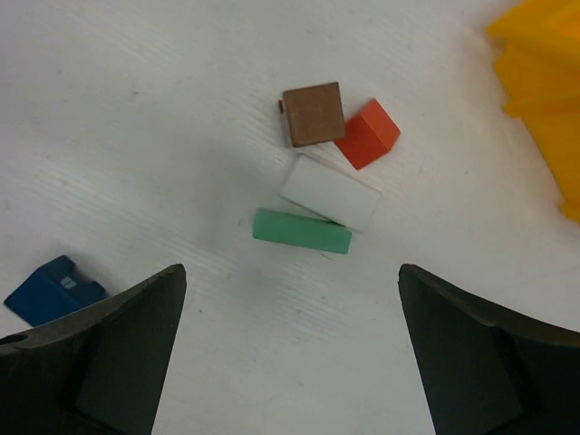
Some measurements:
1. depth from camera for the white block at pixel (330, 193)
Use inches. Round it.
From the lens, the white block at pixel (330, 193) is about 9 inches away.
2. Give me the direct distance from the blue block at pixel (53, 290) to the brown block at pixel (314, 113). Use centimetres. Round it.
The direct distance between the blue block at pixel (53, 290) and the brown block at pixel (314, 113) works out to 18 centimetres.
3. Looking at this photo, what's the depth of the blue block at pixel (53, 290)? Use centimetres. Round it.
Relative to the camera, the blue block at pixel (53, 290) sits at a depth of 20 centimetres.
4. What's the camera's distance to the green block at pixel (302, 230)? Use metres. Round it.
Looking through the camera, the green block at pixel (302, 230) is about 0.21 metres away.
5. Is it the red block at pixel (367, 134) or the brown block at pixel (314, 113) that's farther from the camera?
As for the red block at pixel (367, 134) and the brown block at pixel (314, 113), the farther away is the red block.
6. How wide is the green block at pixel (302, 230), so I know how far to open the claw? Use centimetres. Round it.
The real width of the green block at pixel (302, 230) is roughly 2 centimetres.
